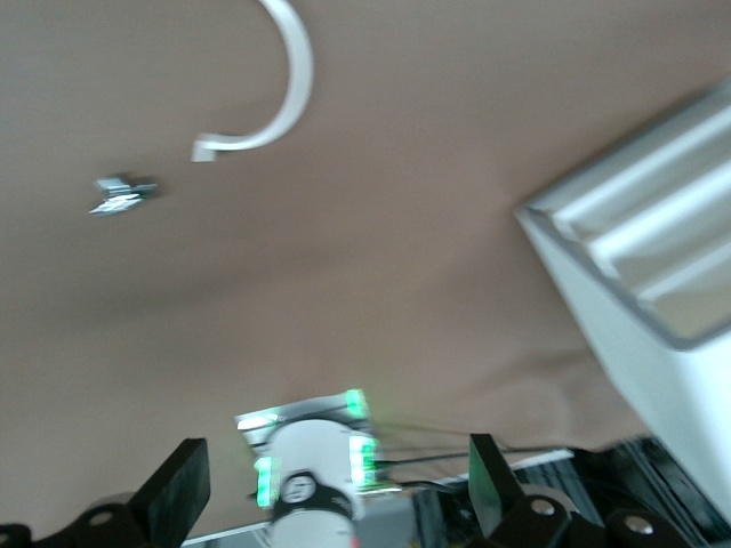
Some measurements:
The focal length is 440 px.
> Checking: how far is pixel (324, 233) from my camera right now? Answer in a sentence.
As far as I can tell, pixel (324, 233) is 53.3 cm from the camera.
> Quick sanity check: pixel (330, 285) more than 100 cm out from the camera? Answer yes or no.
no
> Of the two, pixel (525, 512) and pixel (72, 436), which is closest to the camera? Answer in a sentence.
Comparing how far pixel (525, 512) and pixel (72, 436) are from the camera, the nearer is pixel (525, 512).
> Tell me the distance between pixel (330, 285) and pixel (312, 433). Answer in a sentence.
Pixel (330, 285) and pixel (312, 433) sit about 24.8 cm from each other.
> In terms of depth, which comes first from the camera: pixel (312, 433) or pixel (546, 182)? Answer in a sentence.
Of pixel (312, 433) and pixel (546, 182), the one in front from the camera's view is pixel (546, 182).
